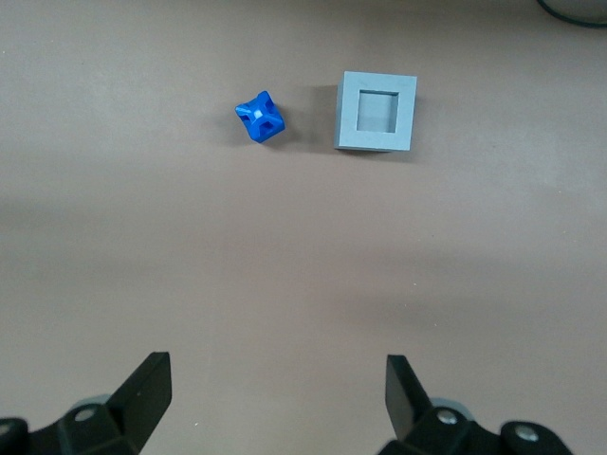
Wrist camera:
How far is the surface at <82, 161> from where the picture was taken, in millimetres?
525
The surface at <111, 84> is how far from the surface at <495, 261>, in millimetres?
631
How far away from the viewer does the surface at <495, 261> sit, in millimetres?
576
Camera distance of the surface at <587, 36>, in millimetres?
524
